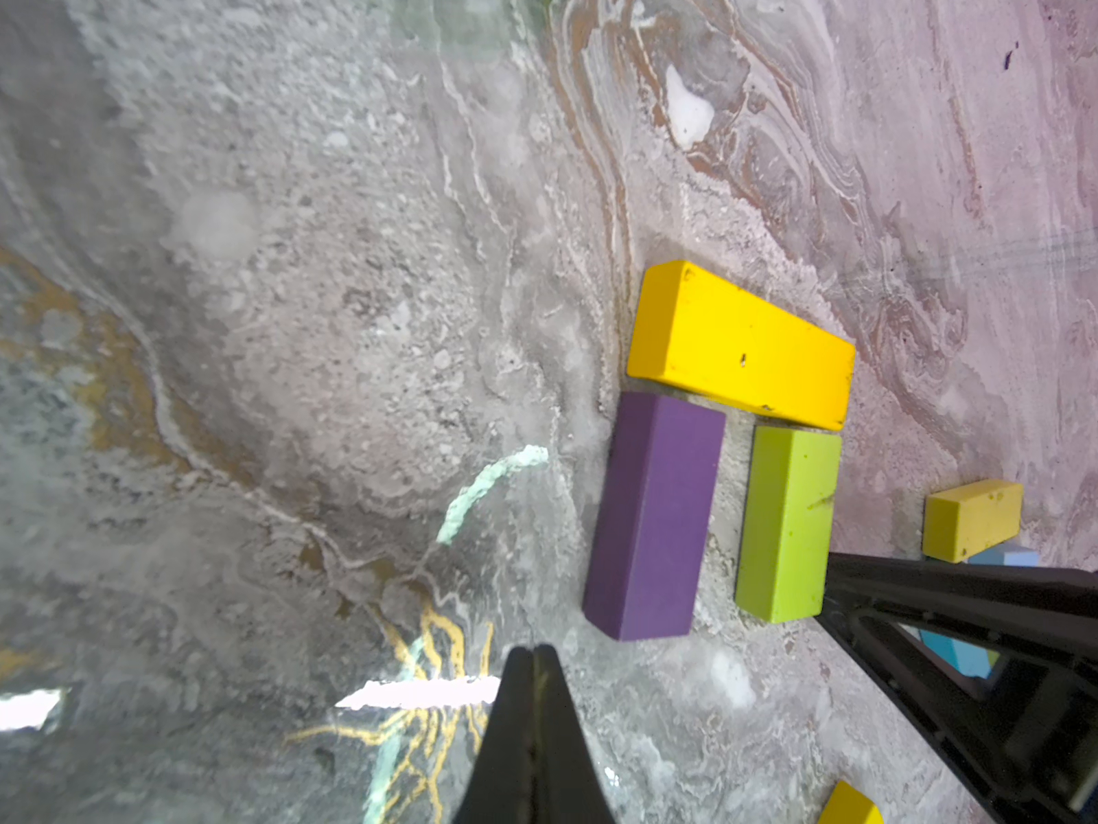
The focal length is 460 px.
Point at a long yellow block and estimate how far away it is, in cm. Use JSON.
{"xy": [718, 345], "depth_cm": 12.8}
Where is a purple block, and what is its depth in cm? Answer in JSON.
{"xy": [650, 536], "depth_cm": 12.1}
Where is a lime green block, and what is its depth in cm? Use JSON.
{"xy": [796, 459], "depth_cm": 15.1}
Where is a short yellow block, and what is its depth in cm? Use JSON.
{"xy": [974, 516], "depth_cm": 23.3}
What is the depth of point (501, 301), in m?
0.111
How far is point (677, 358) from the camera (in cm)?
12.1
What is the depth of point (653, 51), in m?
0.129
